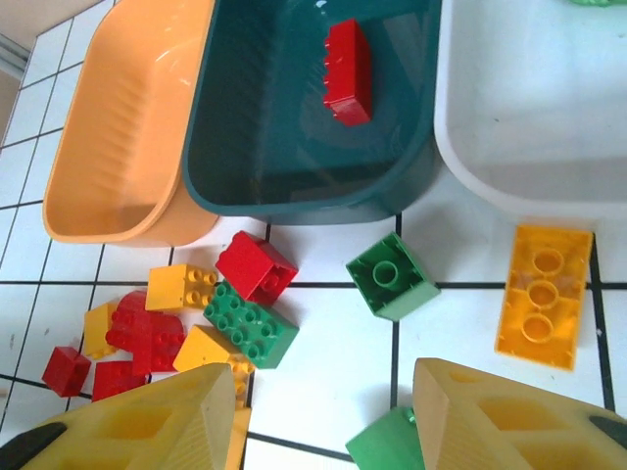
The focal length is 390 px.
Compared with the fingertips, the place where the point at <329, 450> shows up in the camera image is lower.
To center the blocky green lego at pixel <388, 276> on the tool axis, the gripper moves 37 mm to the right and 35 mm down.
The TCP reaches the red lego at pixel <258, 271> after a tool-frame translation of 38 mm to the left, 56 mm down and 144 mm forward.
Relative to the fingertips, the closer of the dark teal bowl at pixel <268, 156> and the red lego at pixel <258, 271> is the red lego.
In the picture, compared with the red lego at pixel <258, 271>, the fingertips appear lower.
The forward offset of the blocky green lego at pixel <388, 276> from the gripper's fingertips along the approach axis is 104 mm.
